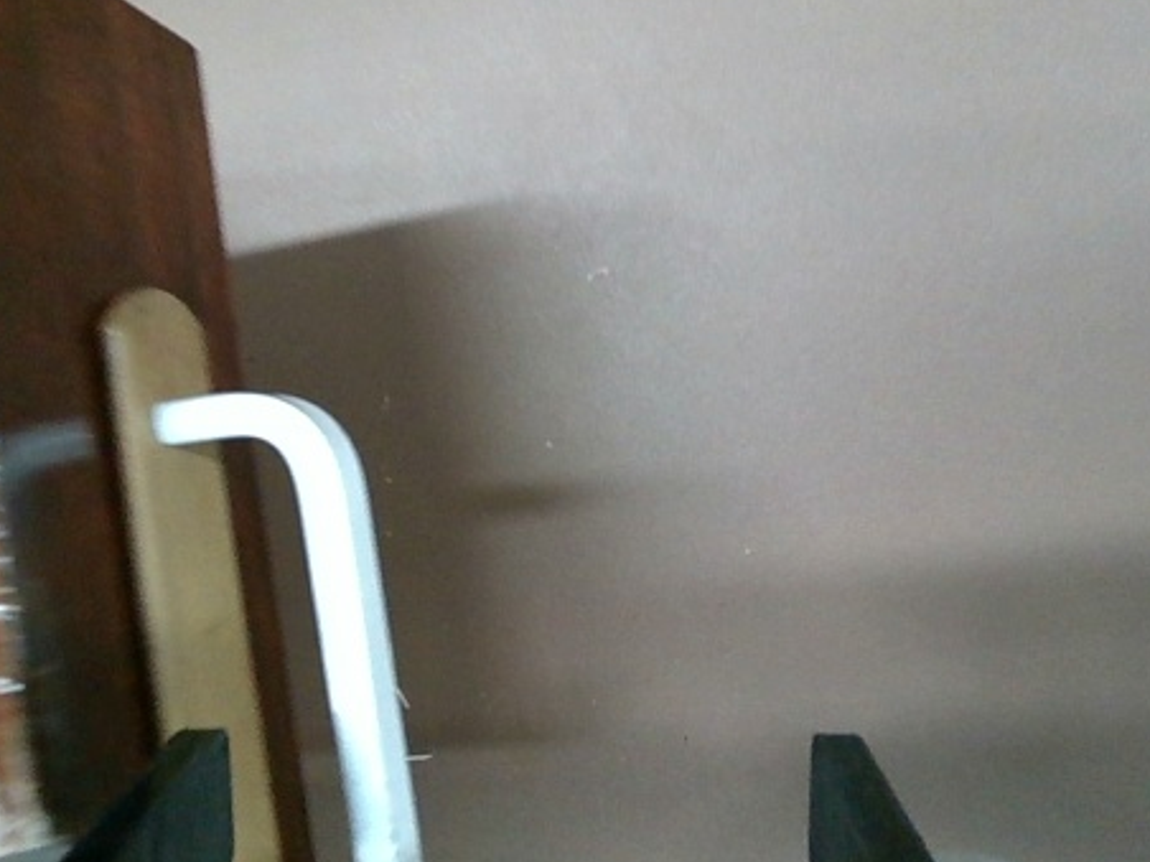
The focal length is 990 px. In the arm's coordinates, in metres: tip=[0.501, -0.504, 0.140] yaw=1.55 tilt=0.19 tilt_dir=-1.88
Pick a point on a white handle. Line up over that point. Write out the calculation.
White handle: at (360, 708)
Where the gripper would land: (636, 565)
Gap right in the image ≈ -0.024 m
Gap up in the image ≈ 0.010 m (measured in the arm's xy plane; from this camera angle, the point appears below the landing spot)
Image right, in the arm's axes = (cos(yaw), sin(yaw)) = (cos(1.55), sin(1.55)) = (0.021, 1.000)
Image up, in the arm's axes = (-sin(yaw), cos(yaw)) = (-1.000, 0.021)
Move = gap right × image right + gap up × image up = -0.024 × (0.021, 1.000) + 0.010 × (-1.000, 0.021) = (-0.011, -0.024) m
Target = tip + move = (0.501, -0.504) + (-0.011, -0.024) = (0.490, -0.528) m
Distance to move = √((-0.011)² + (-0.024)²) = 0.026 m
Lined up already (within 0.02 m)? 0.026 ≥ 0.02, so no
